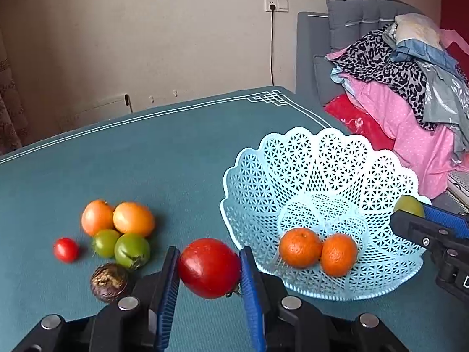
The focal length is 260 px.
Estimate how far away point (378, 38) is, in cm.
111.3
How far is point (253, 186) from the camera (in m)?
0.280
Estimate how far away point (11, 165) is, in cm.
40.0
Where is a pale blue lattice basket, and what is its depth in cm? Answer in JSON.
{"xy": [328, 183], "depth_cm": 29.3}
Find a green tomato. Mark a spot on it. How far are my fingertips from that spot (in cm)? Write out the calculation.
Where the fingertips would meet: pixel (206, 258), depth ≈ 13.1 cm
Green tomato: pixel (132, 249), depth ≈ 22.5 cm
Ahead = object depth - fingertip depth = 22.5 - 13.1 = 9.4 cm
Right of the fingertips ≈ -6.9 cm
Down from the fingertips ≈ 1.9 cm
Total distance = sqrt(ahead^2 + right^2 + down^2) = sqrt(9.4^2 + (-6.9)^2 + 1.9^2) = 11.8 cm
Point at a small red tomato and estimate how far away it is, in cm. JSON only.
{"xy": [66, 249], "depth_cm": 23.6}
